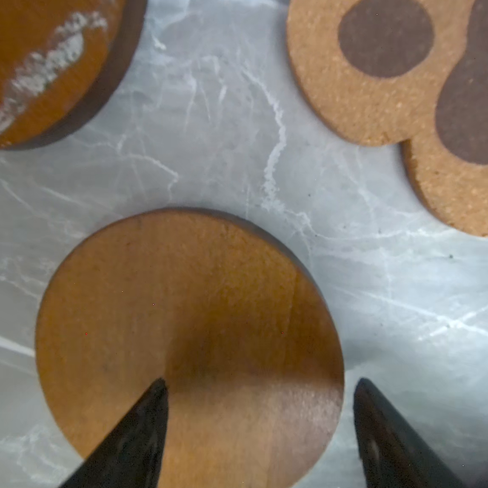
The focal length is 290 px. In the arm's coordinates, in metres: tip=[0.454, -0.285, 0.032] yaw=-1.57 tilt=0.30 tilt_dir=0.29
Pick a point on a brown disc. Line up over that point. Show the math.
Brown disc: at (217, 337)
Where the gripper would land: (260, 390)
Gap right in the image: about -0.014 m
Gap up in the image: about 0.019 m
Image right, in the arm's axes = (cos(yaw), sin(yaw)) = (cos(-1.57), sin(-1.57)) = (0.001, -1.000)
Image up, in the arm's axes = (-sin(yaw), cos(yaw)) = (1.000, 0.001)
Move = gap right * image right + gap up * image up = -0.014 * (0.001, -1.000) + 0.019 * (1.000, 0.001) = (0.019, 0.014) m
Target = tip + move = (0.454, -0.285) + (0.019, 0.014) = (0.473, -0.271) m
Distance to move = sqrt(0.019^2 + 0.014^2) = 0.024 m
Lined up before moving (within 0.02 m)? 0.024 >= 0.02, so no
